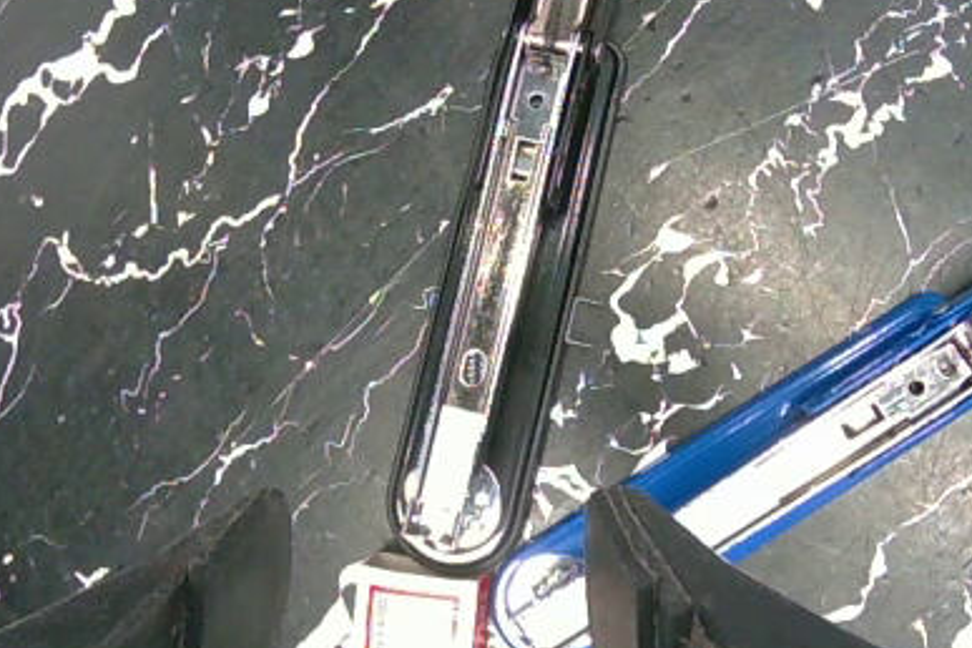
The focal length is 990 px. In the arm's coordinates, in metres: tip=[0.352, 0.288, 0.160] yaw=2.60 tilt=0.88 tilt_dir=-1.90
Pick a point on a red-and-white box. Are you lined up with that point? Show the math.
Red-and-white box: pixel (420, 636)
Where the gripper would land if lowered vertically: (569, 439)
Offset right in the image ≈ -0.041 m
Offset up in the image ≈ -0.056 m
Image right, in the arm's axes = (cos(yaw), sin(yaw)) = (cos(2.60), sin(2.60)) = (-0.857, 0.516)
Image up, in the arm's axes = (-sin(yaw), cos(yaw)) = (-0.516, -0.857)
Move = offset right × image right + offset up × image up = -0.041 × (-0.857, 0.516) + (-0.056) × (-0.516, -0.857) = (0.064, 0.027) m
Target = tip + move = (0.352, 0.288) + (0.064, 0.027) = (0.416, 0.315) m
Distance to move = √(0.064² + 0.027²) = 0.069 m
Lined up (within 0.02 m)? 0.069 ≥ 0.02, so no
